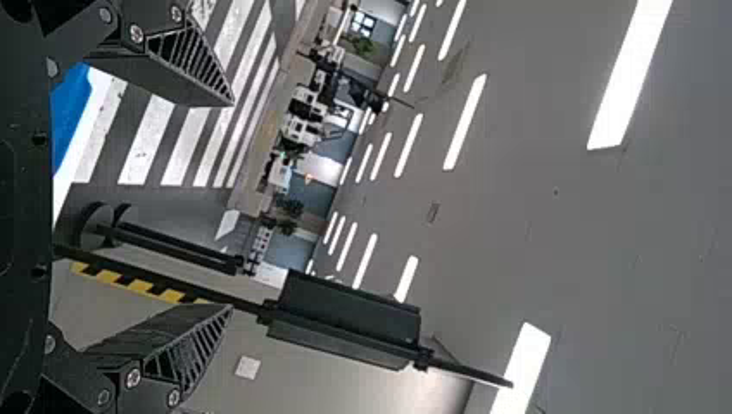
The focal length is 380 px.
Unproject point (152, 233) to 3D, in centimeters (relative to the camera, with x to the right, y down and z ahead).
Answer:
(-143.0, 19.3, 248.3)

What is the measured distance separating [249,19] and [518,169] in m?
2.85

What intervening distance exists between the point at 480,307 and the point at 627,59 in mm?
1925

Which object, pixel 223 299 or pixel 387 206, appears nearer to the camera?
pixel 223 299

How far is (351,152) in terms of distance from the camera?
36.737ft

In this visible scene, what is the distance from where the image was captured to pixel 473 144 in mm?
4005

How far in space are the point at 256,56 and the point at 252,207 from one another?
3.24m

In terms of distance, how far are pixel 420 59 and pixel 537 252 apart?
677.7cm

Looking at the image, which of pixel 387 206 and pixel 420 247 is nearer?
pixel 420 247

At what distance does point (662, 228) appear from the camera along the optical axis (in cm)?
170.2

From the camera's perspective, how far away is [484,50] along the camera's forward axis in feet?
15.38

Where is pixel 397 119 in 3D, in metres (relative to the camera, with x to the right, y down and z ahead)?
(0.676, -1.857, 8.146)

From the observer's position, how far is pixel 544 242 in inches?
95.53

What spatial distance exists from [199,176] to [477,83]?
335.6cm

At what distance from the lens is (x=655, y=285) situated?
1.64 metres

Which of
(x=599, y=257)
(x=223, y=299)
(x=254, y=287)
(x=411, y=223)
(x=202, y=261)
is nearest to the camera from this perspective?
(x=223, y=299)

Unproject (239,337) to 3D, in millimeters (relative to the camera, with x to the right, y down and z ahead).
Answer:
(-783, 813, 2283)

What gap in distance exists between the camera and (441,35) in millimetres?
7177

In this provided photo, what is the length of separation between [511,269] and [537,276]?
0.918ft

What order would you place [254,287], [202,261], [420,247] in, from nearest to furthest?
[202,261], [254,287], [420,247]

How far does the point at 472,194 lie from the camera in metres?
3.65

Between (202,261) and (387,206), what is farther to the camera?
(387,206)

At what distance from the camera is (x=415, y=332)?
1.80 metres
